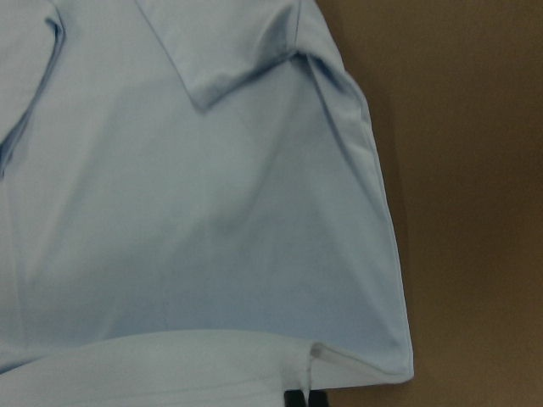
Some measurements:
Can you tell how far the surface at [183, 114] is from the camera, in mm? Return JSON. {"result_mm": 323}
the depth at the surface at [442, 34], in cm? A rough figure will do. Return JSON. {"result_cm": 26}
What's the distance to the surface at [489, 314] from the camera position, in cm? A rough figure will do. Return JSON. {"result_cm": 25}
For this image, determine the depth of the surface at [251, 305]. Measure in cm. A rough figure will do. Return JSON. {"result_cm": 30}
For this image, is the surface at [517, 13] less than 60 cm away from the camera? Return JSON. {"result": true}
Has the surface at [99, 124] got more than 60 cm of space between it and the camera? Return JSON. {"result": false}
